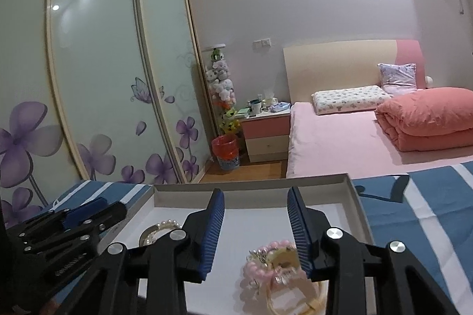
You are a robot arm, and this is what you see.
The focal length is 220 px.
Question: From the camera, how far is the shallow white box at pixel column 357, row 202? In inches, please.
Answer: 8.8 in

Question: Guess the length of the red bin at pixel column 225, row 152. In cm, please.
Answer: 34.7 cm

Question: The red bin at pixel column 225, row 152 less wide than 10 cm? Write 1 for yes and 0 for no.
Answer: 0

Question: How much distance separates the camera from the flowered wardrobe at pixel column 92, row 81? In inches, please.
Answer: 35.3 in

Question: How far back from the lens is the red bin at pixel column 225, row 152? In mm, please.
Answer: 1943 mm

